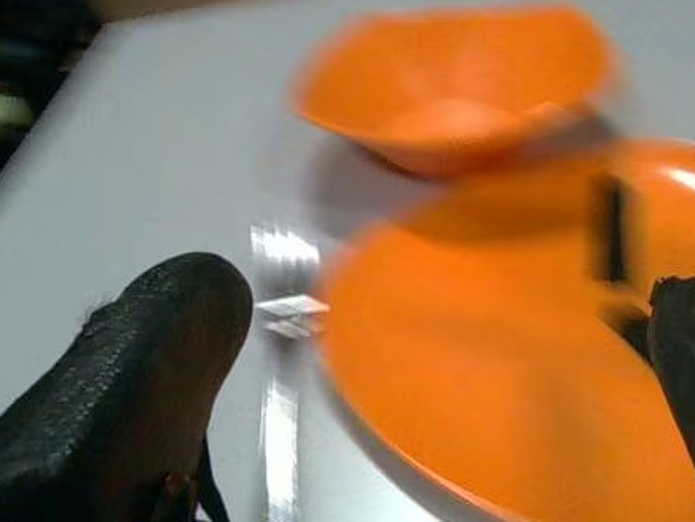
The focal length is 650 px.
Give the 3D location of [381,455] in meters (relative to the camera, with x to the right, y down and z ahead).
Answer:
(0.013, 0.074, 0.246)

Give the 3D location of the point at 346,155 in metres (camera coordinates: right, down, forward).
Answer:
(0.000, -0.068, 0.415)

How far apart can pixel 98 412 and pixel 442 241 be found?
0.889ft

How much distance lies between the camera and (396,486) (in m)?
0.24

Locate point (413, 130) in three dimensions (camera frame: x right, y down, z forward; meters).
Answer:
(0.043, -0.085, 0.416)

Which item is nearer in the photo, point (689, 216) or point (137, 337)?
point (137, 337)

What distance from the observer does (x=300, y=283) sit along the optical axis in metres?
0.33

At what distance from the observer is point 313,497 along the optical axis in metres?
0.24

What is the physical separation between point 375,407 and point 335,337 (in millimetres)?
40

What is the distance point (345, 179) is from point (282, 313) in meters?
0.11

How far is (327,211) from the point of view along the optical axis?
373 millimetres

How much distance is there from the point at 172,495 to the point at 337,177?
1.090 feet

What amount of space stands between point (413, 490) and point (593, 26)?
0.945 feet

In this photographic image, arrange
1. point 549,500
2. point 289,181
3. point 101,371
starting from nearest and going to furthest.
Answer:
point 101,371
point 549,500
point 289,181

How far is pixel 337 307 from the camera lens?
29.1cm

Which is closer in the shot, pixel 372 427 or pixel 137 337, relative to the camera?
pixel 137 337

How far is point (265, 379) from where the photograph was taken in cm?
28.4

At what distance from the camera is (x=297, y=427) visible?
0.864 feet

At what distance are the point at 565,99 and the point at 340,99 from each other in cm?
13.5

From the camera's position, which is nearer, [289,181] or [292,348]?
[292,348]

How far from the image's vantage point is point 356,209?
14.53 inches

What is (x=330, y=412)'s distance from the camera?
26.5cm

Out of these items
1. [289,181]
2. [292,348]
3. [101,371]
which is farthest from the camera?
[289,181]
